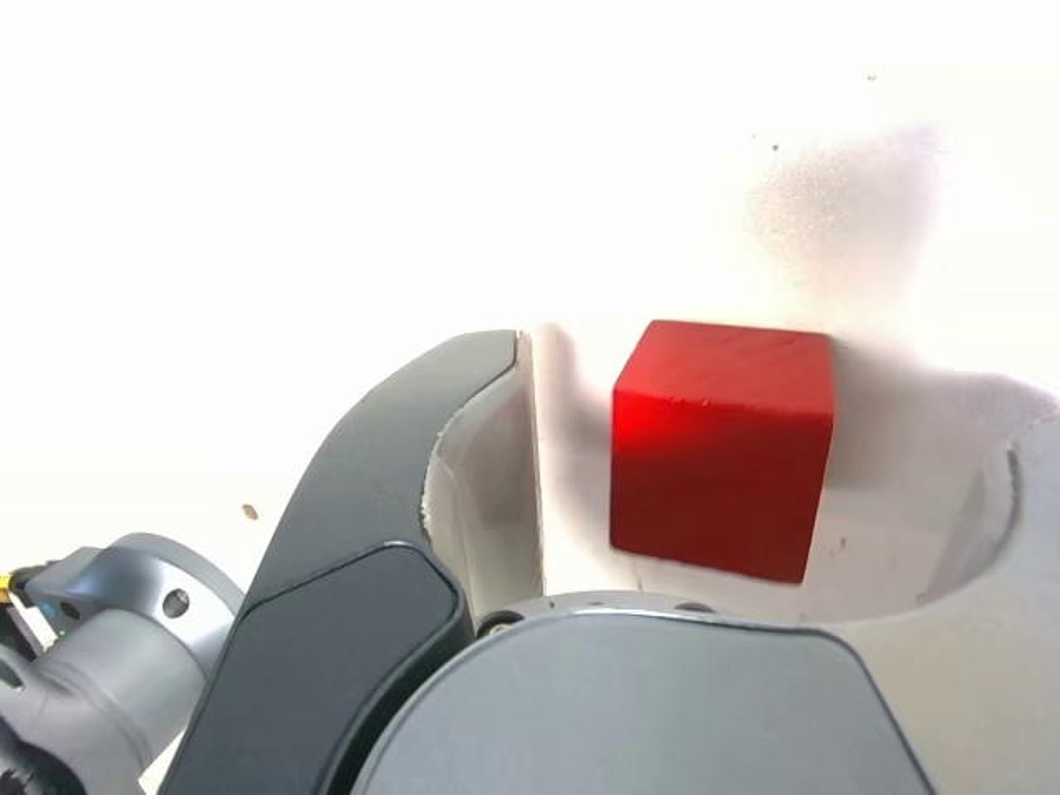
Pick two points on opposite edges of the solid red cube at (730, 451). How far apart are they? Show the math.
Actual span ≈ 3.8 cm
Endpoints: (612, 442), (825, 459)
Apparent span = √((825 − 612)² + (459 − 442)²) = 214 px
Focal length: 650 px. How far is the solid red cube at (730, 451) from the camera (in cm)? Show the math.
Distance = focal length × actual span / apparent span = 650 × 3.8 / 214 = 11.5 cm
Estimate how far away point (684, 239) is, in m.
0.146
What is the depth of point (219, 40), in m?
0.166
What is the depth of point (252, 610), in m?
0.070
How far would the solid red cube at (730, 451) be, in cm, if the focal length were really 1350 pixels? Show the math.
Distance = focal length × actual span / apparent span = 1350 × 3.8 / 214 = 24.0 cm
